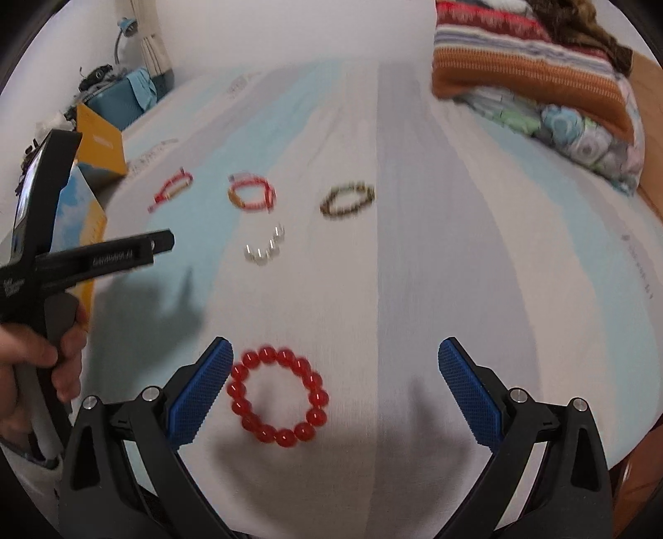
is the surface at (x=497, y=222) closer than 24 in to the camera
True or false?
True

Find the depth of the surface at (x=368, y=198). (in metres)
Around 0.281 m

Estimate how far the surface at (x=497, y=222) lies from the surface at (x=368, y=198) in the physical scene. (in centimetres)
Around 16.1 cm

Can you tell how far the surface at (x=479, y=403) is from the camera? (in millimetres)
Around 70 mm

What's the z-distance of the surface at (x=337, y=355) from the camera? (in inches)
Around 7.1 in

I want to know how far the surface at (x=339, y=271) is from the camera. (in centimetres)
Around 22.3 cm

